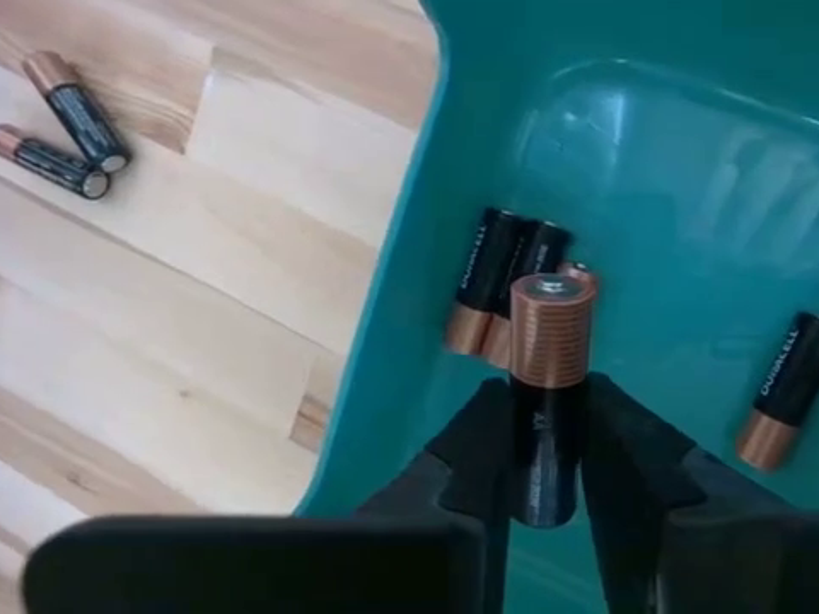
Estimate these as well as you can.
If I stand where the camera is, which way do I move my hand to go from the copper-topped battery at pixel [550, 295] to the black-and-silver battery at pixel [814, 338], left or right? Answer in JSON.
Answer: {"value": "right"}
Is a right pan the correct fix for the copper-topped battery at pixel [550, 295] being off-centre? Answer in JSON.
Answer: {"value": "yes"}
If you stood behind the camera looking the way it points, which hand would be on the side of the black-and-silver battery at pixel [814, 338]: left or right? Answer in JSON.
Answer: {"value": "right"}
